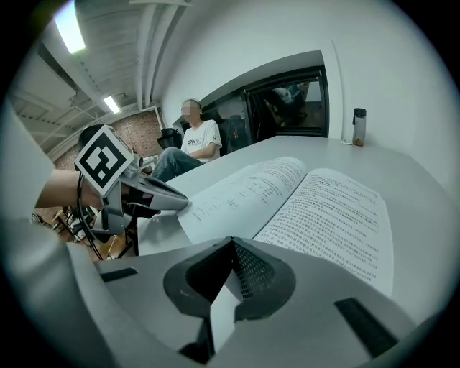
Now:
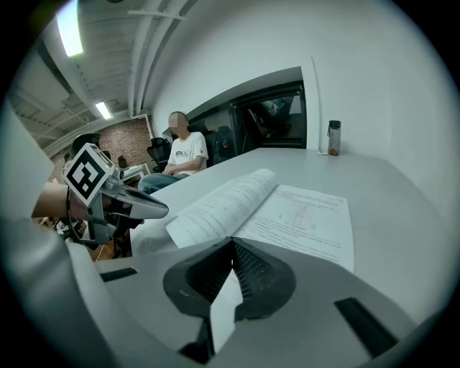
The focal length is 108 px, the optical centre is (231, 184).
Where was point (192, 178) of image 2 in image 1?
[208, 165]
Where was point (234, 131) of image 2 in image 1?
[248, 118]
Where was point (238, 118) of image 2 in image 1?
[252, 105]
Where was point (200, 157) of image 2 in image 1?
[214, 143]
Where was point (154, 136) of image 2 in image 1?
[164, 127]
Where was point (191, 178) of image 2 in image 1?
[207, 165]
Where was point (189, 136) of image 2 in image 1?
[201, 124]
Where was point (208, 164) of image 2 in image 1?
[221, 153]
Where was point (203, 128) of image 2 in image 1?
[216, 116]
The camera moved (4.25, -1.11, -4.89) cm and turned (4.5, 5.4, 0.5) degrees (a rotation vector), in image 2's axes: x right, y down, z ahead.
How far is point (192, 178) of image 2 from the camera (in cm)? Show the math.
In image 1: (208, 165)
Lens distortion: small
Corrected for the turn = (208, 165) rotated by (-4.5, -5.4, -0.5) degrees = (197, 174)
Parallax in x = 197 - 192 = 5 px, too small to triangulate
Depth ~ 48.6 cm
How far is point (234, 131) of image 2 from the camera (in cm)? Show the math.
In image 1: (248, 118)
Lens distortion: too large to triangulate
Depth ~ 136.7 cm
